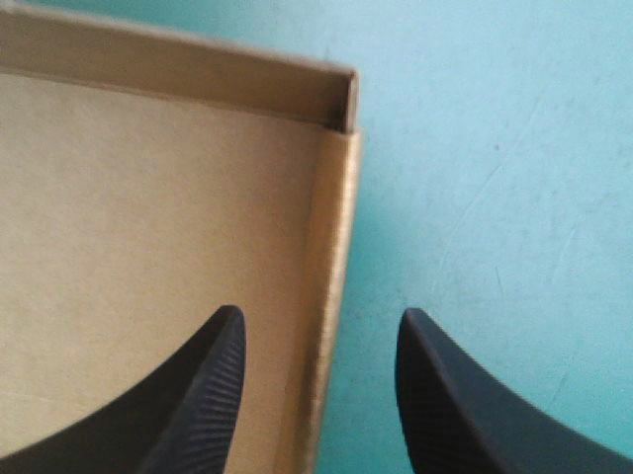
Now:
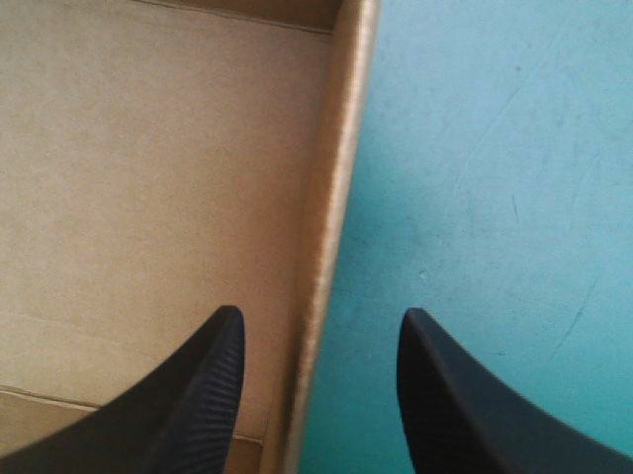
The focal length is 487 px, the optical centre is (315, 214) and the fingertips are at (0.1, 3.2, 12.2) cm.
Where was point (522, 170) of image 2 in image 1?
[504, 243]
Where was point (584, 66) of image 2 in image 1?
[559, 143]
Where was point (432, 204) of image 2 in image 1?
[420, 277]
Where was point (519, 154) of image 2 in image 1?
[500, 228]
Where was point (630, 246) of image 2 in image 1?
[608, 314]
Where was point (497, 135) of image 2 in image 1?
[478, 210]
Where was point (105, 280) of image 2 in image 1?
[107, 360]
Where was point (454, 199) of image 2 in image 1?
[440, 272]
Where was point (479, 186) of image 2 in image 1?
[463, 258]
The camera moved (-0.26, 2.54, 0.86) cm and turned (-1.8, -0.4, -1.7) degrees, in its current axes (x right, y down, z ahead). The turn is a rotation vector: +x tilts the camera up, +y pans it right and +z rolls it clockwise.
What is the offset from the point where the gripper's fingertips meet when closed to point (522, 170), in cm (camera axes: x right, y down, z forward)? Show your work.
In image 1: (504, 243)
Lens distortion: small
Without the rotation = (504, 243) rotated by (1.8, 0.4, 1.7) degrees = (507, 233)
Disparity in y = 233 - 170 = 63 px
Pixels from centre = 233 - 214 = 19 px
Depth = (focal length · move down - pixels from centre · move ahead) / disparity = (487 · 2.54 - 19 · 0.86) / 63 = (1236.98 - 16.34) / 63 = 1220.64 / 63 = 19.4 cm
Right of the camera = (x - centre x) · depth / focal length = (522 - 315) · 19.4 / 487 = 8.2 cm
Down from the camera = (y - centre y) · depth / focal length = (170 - 214) · 19.4 / 487 = -1.8 cm
From the fingertips = (right, down, depth) - fingertips = (8.2, -1.8, 19.4) - (0.1, 3.2, 12.2) = (8.1, -5.0, 7.2) cm
Would the fingertips close on that exact spot? no
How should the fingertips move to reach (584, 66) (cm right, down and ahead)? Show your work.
In image 1: (559, 143)
Lens distortion: small
Without the rotation = (559, 143) rotated by (1.8, 0.4, 1.7) degrees = (567, 134)
Disparity in y = 134 - 66 = 68 px
Pixels from centre = 134 - 214 = -80 px
Depth = (focal length · move down - pixels from centre · move ahead) / disparity = (487 · 2.54 - (-80) · 0.86) / 68 = (1236.98 - (-68.8)) / 68 = 1305.78 / 68 = 19.2 cm
Right of the camera ≈ 10.4 cm
Down from the camera ≈ -5.8 cm
From the fingertips = (right, down, depth) - fingertips = (10.4, -5.8, 19.2) - (0.1, 3.2, 12.2) = (10.3, -9.0, 7.0) cm
Would the fingertips close on that exact spot? no
